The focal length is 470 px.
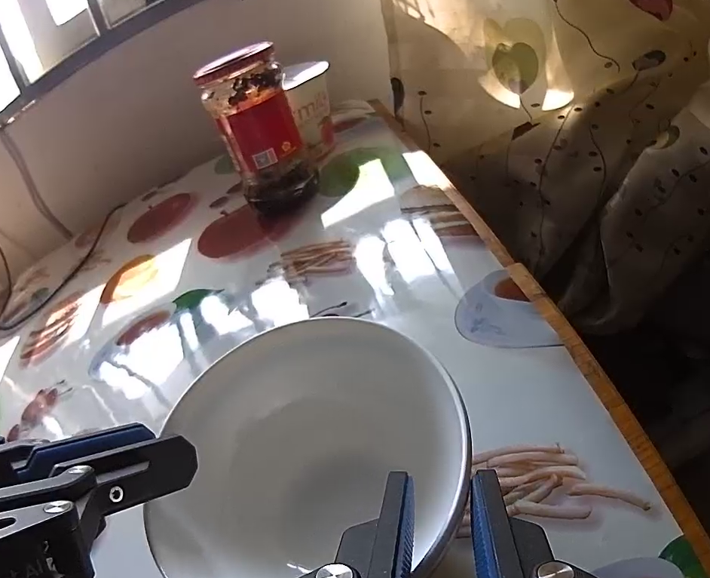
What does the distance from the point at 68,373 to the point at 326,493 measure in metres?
0.285

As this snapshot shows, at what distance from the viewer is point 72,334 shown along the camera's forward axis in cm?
36.5

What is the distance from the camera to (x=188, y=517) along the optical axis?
5.58 inches

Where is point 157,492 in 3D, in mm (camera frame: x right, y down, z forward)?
(-67, 62, 132)

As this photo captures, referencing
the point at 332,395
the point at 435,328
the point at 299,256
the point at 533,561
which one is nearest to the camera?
the point at 533,561

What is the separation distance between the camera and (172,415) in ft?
0.522

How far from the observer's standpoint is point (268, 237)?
0.358 metres

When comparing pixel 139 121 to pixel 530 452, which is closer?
pixel 530 452

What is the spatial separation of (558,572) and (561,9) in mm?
462

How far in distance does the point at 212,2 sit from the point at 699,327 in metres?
0.707

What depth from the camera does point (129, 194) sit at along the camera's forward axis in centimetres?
59.3

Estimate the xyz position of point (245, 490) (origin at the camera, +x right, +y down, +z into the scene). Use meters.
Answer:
(-0.042, 0.071, 0.154)

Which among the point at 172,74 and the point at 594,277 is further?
the point at 172,74

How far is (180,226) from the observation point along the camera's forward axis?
1.438 feet

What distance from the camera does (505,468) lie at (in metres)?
0.165

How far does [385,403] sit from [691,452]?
53.4cm

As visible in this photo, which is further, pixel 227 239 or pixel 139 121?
pixel 139 121

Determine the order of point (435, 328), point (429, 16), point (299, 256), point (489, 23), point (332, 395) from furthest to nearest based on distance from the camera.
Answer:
point (429, 16) → point (489, 23) → point (299, 256) → point (435, 328) → point (332, 395)

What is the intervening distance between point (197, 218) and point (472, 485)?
15.68 inches

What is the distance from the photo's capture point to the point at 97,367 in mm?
313

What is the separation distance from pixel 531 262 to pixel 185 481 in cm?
39.4

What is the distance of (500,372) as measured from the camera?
0.199 m

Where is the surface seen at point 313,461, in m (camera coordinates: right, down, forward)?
(-0.016, 0.061, 0.159)
